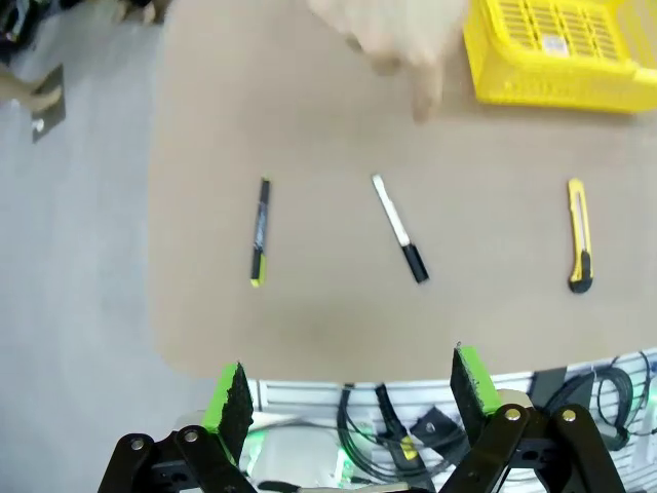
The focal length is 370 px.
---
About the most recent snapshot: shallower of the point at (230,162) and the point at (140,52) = the point at (230,162)
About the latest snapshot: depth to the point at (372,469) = 546 millimetres
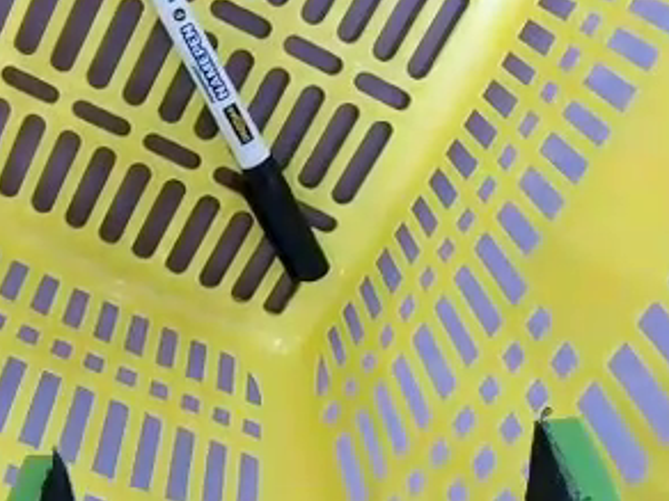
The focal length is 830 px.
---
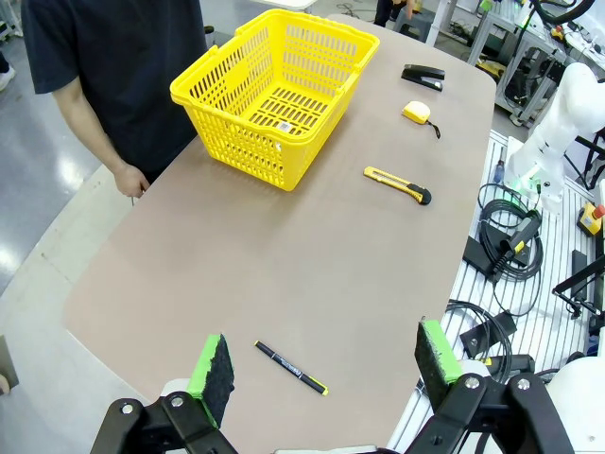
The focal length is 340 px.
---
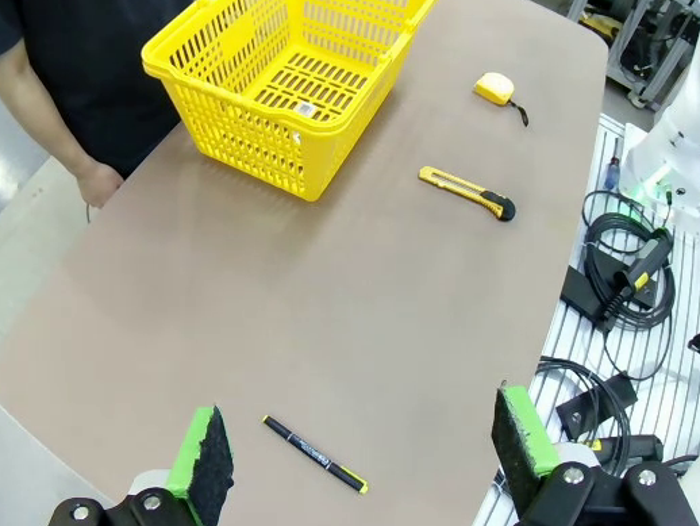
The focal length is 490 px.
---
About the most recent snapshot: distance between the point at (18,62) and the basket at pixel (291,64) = 434 millimetres
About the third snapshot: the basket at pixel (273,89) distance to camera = 764 millimetres
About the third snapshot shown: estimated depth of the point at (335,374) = 493 millimetres
